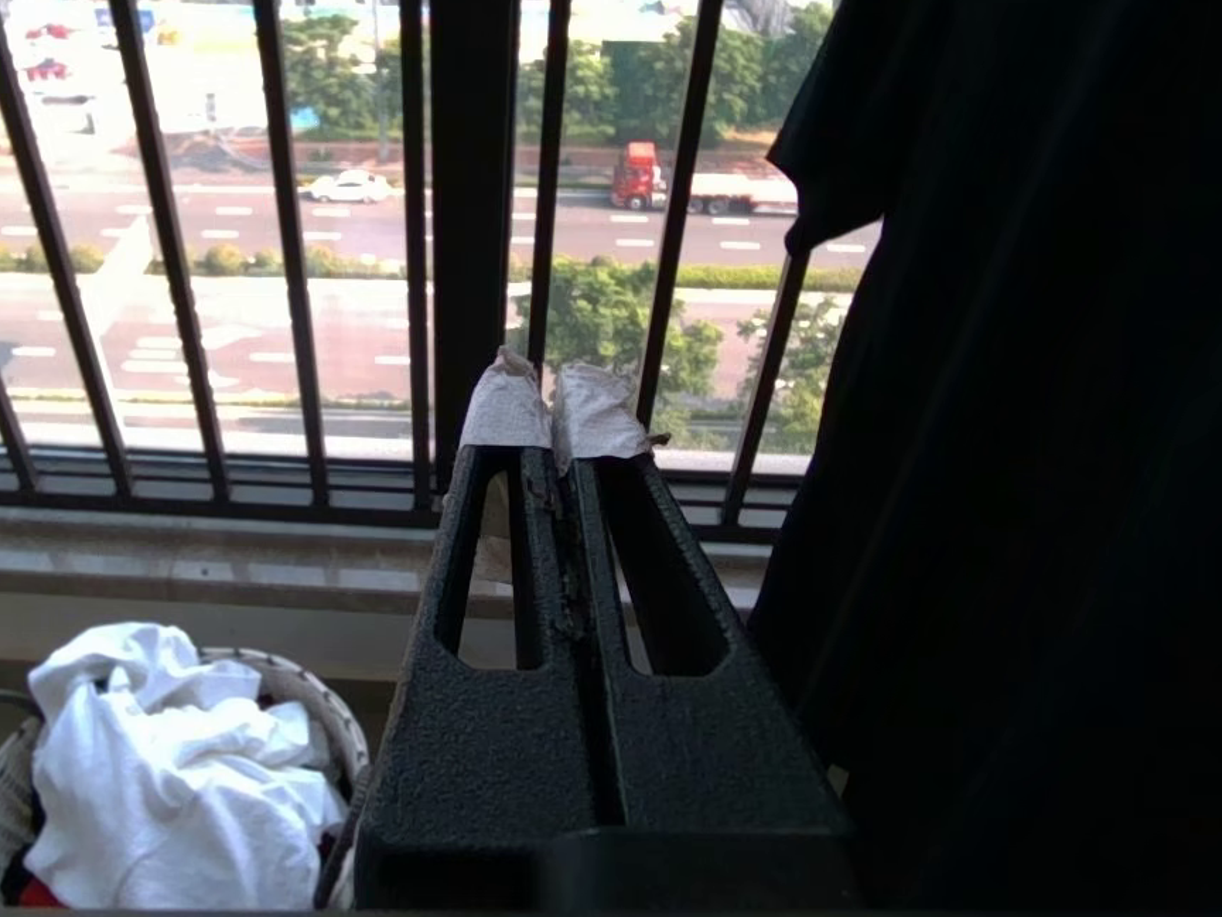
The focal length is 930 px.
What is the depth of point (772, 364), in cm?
103.7
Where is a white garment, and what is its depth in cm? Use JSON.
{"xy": [191, 808], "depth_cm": 80.0}
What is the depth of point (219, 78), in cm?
87.9
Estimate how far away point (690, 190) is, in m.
0.92
